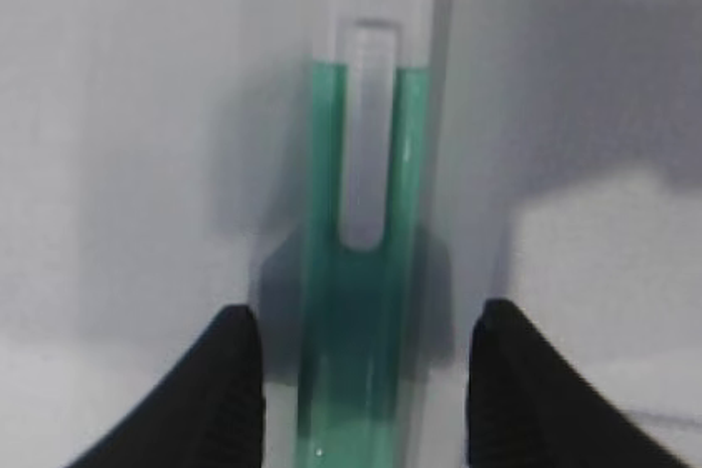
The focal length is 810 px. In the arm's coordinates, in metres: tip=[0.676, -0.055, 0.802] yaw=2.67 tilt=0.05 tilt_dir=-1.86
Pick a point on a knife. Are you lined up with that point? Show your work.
Knife: at (358, 338)
Where the gripper would land: (361, 327)
Error right in the picture ≈ -0.001 m
Error up in the picture ≈ 0.002 m
Picture right, in the arm's axes = (cos(yaw), sin(yaw)) = (cos(2.67), sin(2.67)) = (-0.891, 0.454)
Picture up, in the arm's axes = (-sin(yaw), cos(yaw)) = (-0.454, -0.891)
Move = error right × picture right + error up × picture up = -0.001 × (-0.891, 0.454) + 0.002 × (-0.454, -0.891) = (0.000, -0.002) m
New position = tip + move = (0.676, -0.055) + (0.000, -0.002) = (0.676, -0.057) m
Distance to move = √(0.000² + (-0.002)²) = 0.002 m
Lined up (within 0.02 m)? 0.002 < 0.02, so yes
